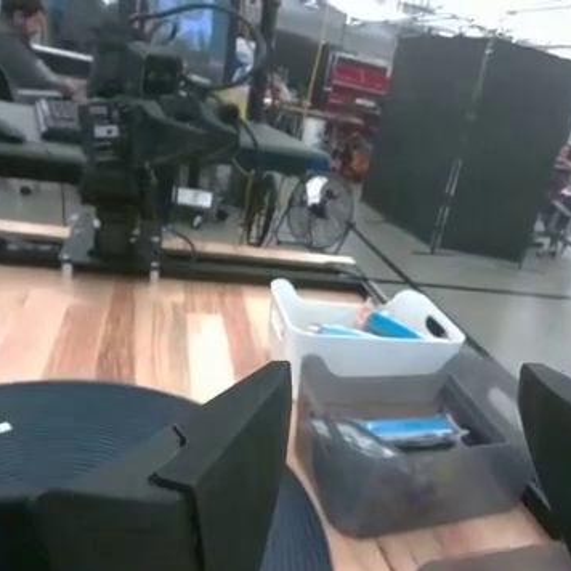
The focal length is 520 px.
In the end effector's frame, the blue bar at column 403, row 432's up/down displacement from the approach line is 0.23 m down.
